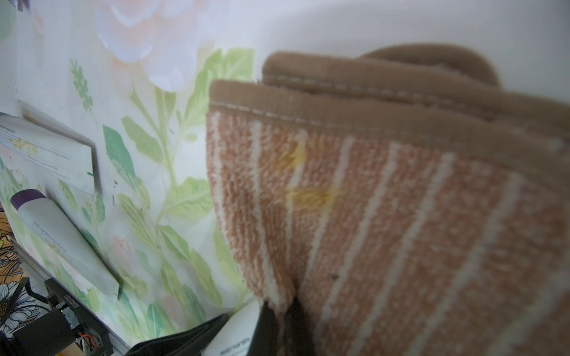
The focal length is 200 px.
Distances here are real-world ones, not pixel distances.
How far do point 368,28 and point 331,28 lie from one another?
14mm

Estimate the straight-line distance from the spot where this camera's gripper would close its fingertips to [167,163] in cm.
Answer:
11.1

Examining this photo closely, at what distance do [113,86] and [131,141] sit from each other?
3.7 cm

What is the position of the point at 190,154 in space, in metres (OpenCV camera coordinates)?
(-0.058, -0.016, 0.128)

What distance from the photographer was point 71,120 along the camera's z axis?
0.18 metres

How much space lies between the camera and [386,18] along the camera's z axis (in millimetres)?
69

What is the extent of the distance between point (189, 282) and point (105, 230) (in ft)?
0.41

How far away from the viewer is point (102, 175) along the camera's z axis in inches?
7.30

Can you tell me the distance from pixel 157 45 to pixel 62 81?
0.435 feet

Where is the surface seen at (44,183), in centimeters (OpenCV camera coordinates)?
(-30.8, 0.1, 26.0)

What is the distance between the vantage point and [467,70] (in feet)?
0.20

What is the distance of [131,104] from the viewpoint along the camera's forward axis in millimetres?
140

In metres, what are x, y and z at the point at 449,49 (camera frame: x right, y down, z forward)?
(0.053, -0.039, 0.063)

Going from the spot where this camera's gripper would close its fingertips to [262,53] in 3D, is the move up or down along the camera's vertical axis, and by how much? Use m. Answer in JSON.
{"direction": "up", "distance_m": 0.106}

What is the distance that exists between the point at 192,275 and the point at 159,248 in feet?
0.13

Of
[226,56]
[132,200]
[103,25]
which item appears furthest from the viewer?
[132,200]

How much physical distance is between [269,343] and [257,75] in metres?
0.10

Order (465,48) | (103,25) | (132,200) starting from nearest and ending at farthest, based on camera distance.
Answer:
(465,48), (103,25), (132,200)

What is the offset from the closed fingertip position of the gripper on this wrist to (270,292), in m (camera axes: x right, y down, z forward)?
(-0.004, -0.011, -0.019)

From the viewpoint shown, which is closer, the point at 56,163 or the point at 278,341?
the point at 278,341

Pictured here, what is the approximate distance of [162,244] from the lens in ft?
0.56

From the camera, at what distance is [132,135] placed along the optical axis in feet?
0.49

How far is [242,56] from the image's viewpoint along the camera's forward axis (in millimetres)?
96

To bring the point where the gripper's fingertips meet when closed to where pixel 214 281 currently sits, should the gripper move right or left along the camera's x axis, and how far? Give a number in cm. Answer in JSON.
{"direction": "left", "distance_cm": 5.1}

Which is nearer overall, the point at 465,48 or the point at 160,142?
the point at 465,48

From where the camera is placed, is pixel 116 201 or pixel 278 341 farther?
pixel 116 201

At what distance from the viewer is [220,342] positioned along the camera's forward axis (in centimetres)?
12.6
